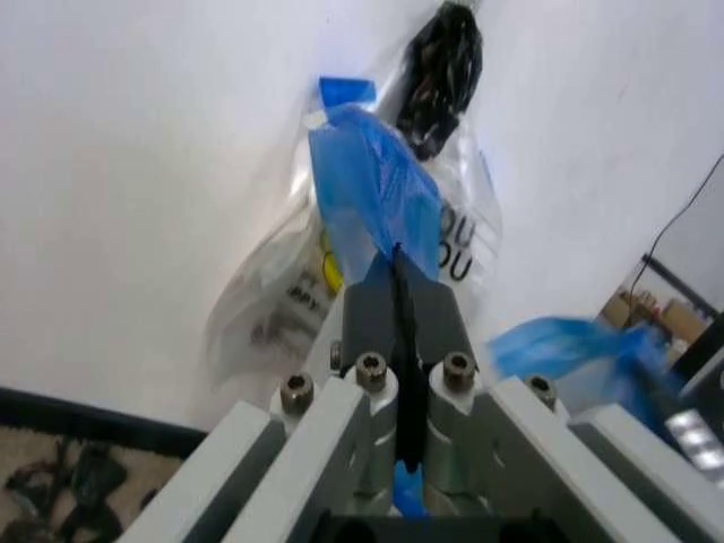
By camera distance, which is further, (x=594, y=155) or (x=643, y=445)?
(x=594, y=155)

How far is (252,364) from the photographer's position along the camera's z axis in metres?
0.52

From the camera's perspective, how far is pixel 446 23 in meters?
0.38

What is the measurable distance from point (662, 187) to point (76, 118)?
0.81 m

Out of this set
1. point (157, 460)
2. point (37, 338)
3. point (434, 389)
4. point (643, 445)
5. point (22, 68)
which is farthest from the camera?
point (157, 460)

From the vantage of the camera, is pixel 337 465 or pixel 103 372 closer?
pixel 337 465

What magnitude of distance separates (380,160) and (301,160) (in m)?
0.27

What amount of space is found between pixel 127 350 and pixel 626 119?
2.427ft

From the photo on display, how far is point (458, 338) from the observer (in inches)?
4.00

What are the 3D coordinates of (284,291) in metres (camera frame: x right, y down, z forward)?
(-0.094, 0.018, 0.459)

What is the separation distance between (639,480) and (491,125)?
468 millimetres

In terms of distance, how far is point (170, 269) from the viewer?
461 mm

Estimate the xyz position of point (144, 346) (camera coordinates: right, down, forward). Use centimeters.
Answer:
(-29.5, 7.7, 50.0)

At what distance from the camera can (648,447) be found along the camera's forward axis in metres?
0.07

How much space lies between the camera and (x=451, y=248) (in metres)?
0.47

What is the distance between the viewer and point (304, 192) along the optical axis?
0.37 m

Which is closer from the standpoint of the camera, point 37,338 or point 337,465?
point 337,465

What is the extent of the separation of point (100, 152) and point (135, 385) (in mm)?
260

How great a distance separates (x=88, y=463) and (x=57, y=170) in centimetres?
32.6

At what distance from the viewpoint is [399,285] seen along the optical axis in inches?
4.94

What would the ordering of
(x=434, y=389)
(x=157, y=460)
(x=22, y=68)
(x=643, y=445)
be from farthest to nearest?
1. (x=157, y=460)
2. (x=22, y=68)
3. (x=434, y=389)
4. (x=643, y=445)

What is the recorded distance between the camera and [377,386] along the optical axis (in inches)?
3.43

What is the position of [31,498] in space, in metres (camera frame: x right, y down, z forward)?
(-0.422, 0.218, 0.468)
